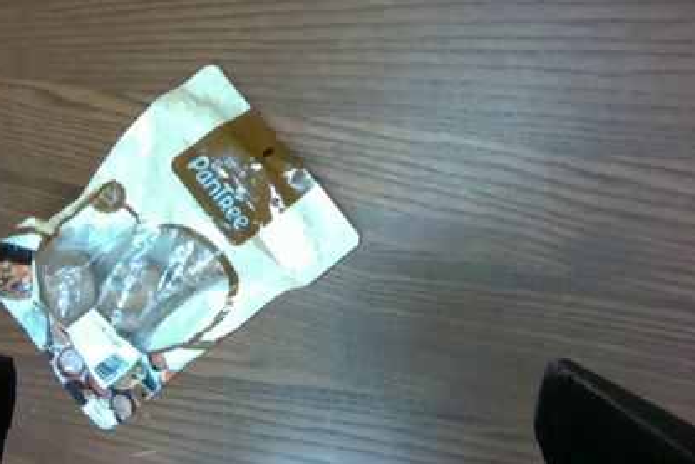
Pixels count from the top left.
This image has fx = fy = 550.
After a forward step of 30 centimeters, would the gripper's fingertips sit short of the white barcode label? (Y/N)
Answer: N
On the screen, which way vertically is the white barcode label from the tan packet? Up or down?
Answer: down
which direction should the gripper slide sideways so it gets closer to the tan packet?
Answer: left
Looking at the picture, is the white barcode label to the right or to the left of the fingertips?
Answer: left
